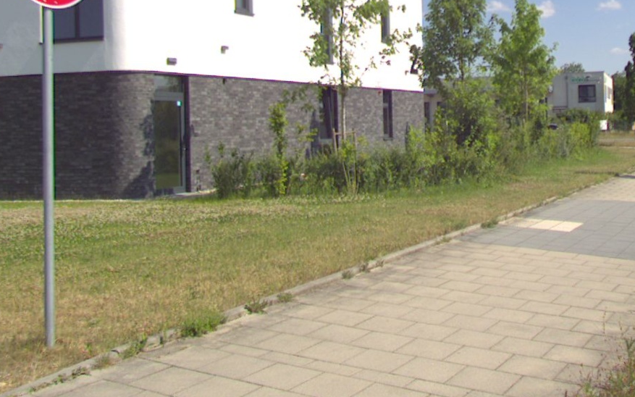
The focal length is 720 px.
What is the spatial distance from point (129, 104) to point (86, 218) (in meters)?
4.75

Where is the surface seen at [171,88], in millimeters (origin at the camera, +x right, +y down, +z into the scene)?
(-3963, -2986, 20446)

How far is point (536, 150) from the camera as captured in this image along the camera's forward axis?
888 inches

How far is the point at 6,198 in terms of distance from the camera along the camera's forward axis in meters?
18.3

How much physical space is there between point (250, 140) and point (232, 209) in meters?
7.70

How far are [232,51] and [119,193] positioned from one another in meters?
5.05

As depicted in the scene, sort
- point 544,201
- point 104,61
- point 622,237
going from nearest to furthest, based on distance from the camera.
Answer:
point 622,237
point 544,201
point 104,61

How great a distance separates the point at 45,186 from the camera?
1786 centimetres

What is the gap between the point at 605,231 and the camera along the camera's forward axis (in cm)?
958

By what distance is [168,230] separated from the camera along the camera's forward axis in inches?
407

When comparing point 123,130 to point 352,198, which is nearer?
point 352,198

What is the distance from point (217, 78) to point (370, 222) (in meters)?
10.1

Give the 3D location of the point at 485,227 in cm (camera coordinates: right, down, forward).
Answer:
(229, 39, 969)

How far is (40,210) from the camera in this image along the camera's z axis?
15.6 meters

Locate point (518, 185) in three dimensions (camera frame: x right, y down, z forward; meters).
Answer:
(4.55, -0.28, 16.02)

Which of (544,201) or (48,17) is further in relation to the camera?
(48,17)

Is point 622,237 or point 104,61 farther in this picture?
point 104,61

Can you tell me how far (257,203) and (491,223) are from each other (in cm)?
528

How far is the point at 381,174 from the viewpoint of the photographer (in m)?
14.5

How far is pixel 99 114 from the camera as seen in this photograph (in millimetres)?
17169

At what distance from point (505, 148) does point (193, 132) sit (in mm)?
8062

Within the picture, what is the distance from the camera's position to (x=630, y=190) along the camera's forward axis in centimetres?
1537

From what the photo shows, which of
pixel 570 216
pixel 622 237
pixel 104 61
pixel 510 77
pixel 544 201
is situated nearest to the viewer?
pixel 622 237
